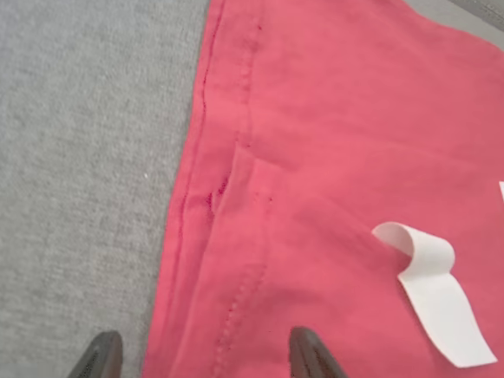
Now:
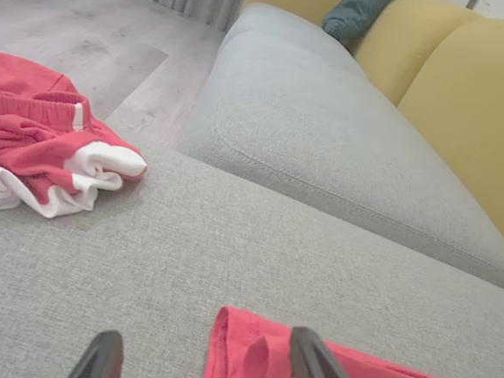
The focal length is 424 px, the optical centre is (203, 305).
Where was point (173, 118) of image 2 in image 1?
out of view
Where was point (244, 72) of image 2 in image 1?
out of view
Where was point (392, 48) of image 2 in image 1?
out of view
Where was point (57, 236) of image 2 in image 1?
out of view
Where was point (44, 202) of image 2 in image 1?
out of view
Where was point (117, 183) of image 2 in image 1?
out of view
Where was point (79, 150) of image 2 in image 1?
out of view
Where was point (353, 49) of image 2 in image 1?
out of view
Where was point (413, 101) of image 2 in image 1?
out of view
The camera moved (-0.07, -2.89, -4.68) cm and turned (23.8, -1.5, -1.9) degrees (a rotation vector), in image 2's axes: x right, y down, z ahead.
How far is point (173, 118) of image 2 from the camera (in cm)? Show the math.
In image 1: out of view, so can't triangulate
Depth ≈ 151.2 cm
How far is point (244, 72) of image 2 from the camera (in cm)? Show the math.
In image 1: out of view, so can't triangulate
Depth ≈ 83.0 cm
